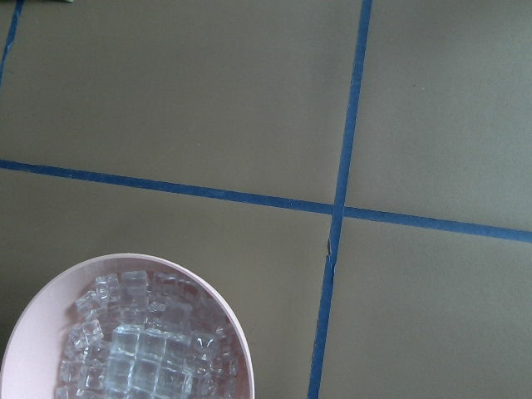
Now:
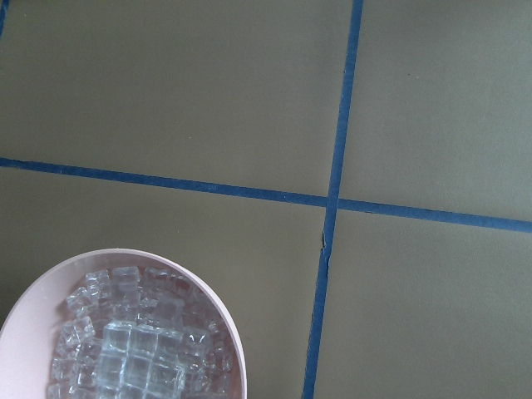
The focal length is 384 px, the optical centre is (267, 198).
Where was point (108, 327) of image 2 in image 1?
[117, 330]
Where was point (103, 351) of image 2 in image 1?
[111, 354]
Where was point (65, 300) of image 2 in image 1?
[74, 303]
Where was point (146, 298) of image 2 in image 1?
[154, 302]
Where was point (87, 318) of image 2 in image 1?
[96, 321]
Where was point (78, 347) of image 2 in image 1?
[86, 349]
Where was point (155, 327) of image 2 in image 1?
[162, 331]
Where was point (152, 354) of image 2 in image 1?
[160, 358]
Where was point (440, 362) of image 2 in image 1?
[443, 370]
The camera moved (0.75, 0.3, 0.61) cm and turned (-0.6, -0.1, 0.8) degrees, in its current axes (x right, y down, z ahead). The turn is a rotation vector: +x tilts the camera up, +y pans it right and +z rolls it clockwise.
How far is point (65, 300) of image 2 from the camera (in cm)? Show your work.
In image 1: (74, 303)
Lens distortion: small
Without the rotation = (74, 303) rotated by (0.6, 0.1, -0.8) degrees = (77, 301)
Disparity in x = 77 - 65 = 12 px
Pixels from centre = 77 - 267 = -190 px
Depth = (focal length * move right - pixels from centre * move ahead) / disparity = (384 * 0.75 - (-190) * 0.61) / 12 = (288 - (-115.9)) / 12 = 403.9 / 12 = 33.7 cm
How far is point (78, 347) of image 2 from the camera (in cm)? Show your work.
In image 1: (86, 349)
Lens distortion: small
Without the rotation = (86, 349) rotated by (0.6, 0.1, -0.8) degrees = (90, 347)
Disparity in x = 90 - 78 = 12 px
Pixels from centre = 90 - 267 = -177 px
Depth = (focal length * move right - pixels from centre * move ahead) / disparity = (384 * 0.75 - (-177) * 0.61) / 12 = (288 - (-107.97)) / 12 = 395.97 / 12 = 33.0 cm
